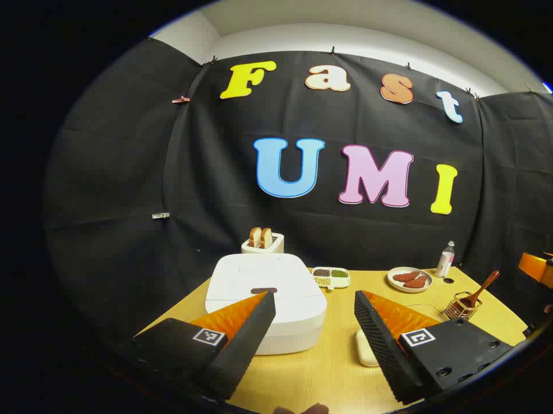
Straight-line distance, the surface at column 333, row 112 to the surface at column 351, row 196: 46.9 cm.
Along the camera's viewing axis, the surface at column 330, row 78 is 69.5 cm out.
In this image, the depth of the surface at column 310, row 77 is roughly 72.2 cm.
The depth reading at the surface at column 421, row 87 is 57.3 cm.
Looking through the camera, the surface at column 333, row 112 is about 73.3 cm away.
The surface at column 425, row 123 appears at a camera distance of 59.3 cm.
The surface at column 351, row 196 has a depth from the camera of 76.2 cm.
